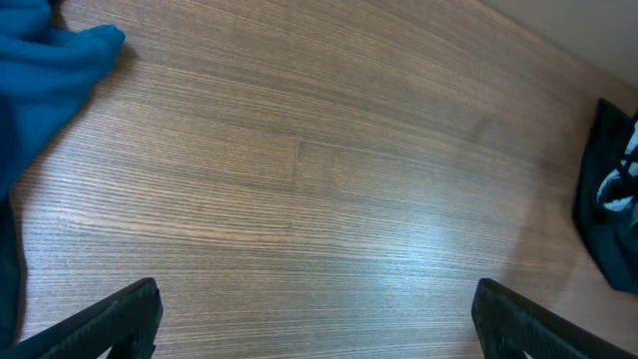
The point at (609, 256) lies at roughly 48.4 cm from the camera.
The front-to-back separation from the point at (189, 136) back to the point at (332, 63) is 7.5 cm.
Of the point at (458, 212) and the point at (318, 309), the one sitting further away is the point at (458, 212).
The distance from the camera to the point at (608, 325) is 46.9 cm.
The picture puts the point at (219, 221) at a depth of 25.7 cm.
